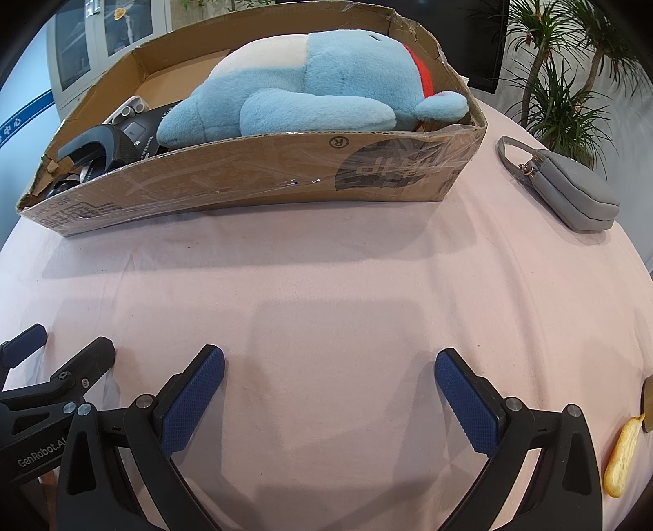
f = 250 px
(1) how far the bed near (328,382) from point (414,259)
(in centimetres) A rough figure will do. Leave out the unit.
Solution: no bed in view
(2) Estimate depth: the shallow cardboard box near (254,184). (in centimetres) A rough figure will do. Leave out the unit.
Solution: 14
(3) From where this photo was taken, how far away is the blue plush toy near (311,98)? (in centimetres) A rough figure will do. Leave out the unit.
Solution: 10
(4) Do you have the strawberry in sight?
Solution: no
